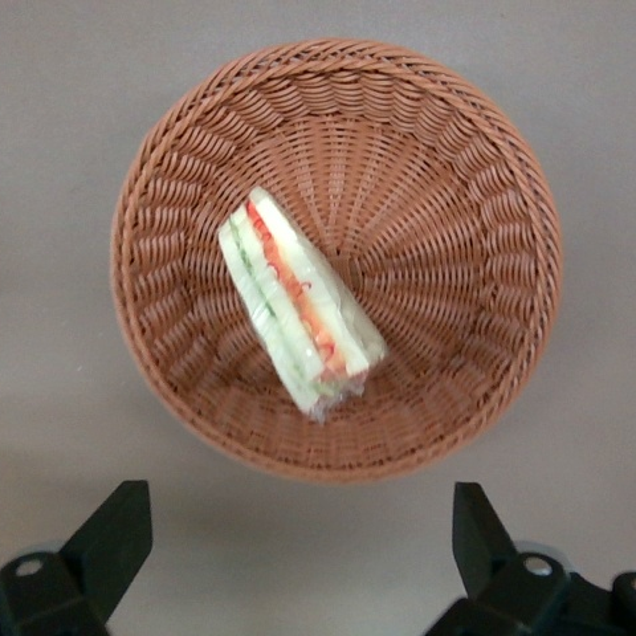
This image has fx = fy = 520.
Q: Of the sandwich located at (298, 304) and the reddish-brown basket located at (473, 172), which sits deeper in the scene? Answer in a sentence.
A: Comparing how far the sandwich located at (298, 304) and the reddish-brown basket located at (473, 172) are from the camera, the farther is the reddish-brown basket.
Q: Tell me the width of the reddish-brown basket located at (473, 172) in the real world. Answer in a sentence.
A: The real width of the reddish-brown basket located at (473, 172) is roughly 28.7cm.
